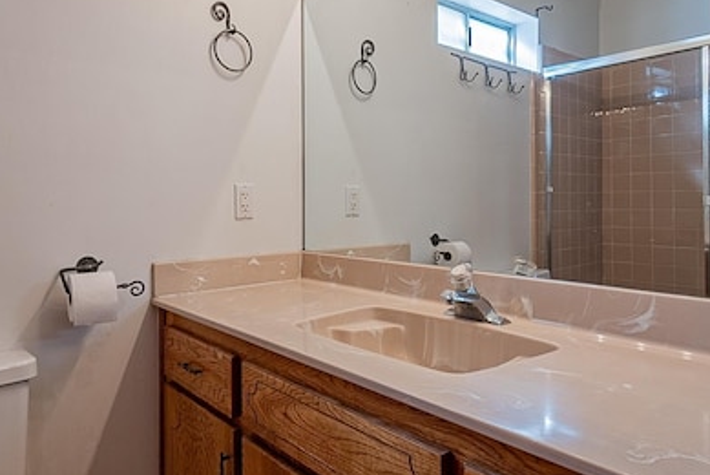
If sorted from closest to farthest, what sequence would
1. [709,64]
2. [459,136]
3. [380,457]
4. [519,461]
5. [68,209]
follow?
[519,461] < [380,457] < [709,64] < [68,209] < [459,136]

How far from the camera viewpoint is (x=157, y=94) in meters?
1.54

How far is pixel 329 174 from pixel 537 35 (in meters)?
0.82

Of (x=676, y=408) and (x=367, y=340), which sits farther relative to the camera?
(x=367, y=340)

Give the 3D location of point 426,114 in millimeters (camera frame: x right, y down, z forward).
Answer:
(224, -402, 1732)

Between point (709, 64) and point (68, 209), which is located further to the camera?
point (68, 209)

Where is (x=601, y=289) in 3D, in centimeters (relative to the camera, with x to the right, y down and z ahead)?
(53, 11, 123)

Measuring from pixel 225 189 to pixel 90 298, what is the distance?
0.57m

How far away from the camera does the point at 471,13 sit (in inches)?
61.7

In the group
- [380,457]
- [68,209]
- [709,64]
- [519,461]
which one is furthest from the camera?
[68,209]

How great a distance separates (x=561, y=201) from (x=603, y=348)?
41cm

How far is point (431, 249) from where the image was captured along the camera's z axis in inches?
64.9

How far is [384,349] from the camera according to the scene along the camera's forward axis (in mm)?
1455

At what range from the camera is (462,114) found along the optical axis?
5.36 ft

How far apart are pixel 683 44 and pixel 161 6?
1.36 metres

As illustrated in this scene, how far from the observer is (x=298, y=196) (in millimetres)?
1930

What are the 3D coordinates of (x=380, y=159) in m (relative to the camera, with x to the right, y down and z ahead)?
(0.08, -0.27, 1.84)

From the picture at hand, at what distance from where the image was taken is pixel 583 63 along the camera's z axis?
132 centimetres

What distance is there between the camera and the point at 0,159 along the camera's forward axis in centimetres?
127

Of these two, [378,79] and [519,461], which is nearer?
[519,461]

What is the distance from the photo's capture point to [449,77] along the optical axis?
65.7 inches

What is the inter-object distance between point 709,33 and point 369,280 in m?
1.07

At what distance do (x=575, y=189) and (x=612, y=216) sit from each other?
12 centimetres
